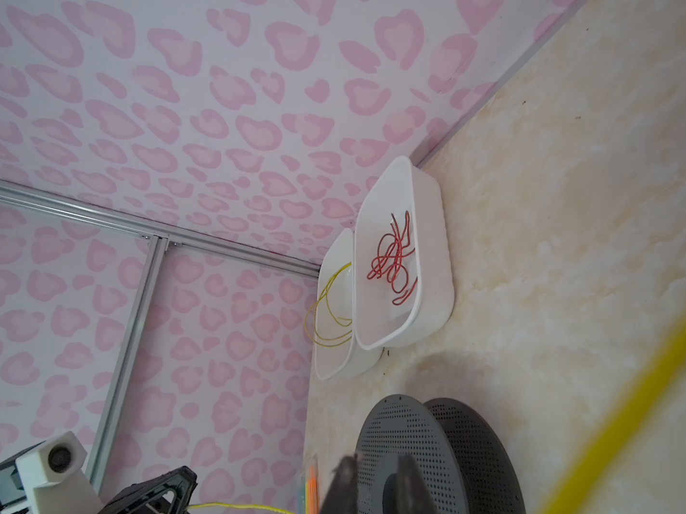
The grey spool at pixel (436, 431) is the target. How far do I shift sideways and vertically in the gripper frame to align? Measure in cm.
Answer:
5.7 right, 14.5 down
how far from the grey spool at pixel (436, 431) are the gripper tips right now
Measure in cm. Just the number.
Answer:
21.0
